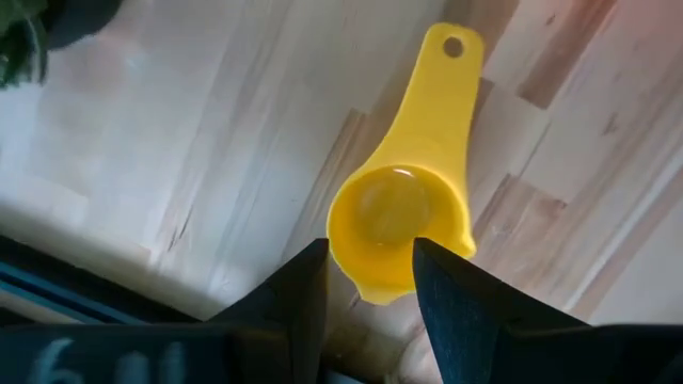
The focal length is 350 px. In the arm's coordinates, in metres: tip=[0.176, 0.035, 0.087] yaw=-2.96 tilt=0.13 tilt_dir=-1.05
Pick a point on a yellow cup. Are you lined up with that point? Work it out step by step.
Yellow cup: at (397, 214)
Where the gripper would land: (369, 191)
Gap right in the image ≈ 0.018 m
Gap up in the image ≈ -0.014 m
Image right, in the arm's axes = (cos(yaw), sin(yaw)) = (cos(-2.96), sin(-2.96)) = (-0.984, -0.181)
Image up, in the arm's axes = (-sin(yaw), cos(yaw)) = (0.181, -0.984)
Move = gap right × image right + gap up × image up = 0.018 × (-0.984, -0.181) + (-0.014) × (0.181, -0.984) = (-0.020, 0.011) m
Target = tip + move = (0.176, 0.035) + (-0.020, 0.011) = (0.156, 0.046) m
Length of the move = √((-0.020)² + 0.011²) = 0.023 m
Lined up (within 0.02 m)? 0.023 ≥ 0.02, so no
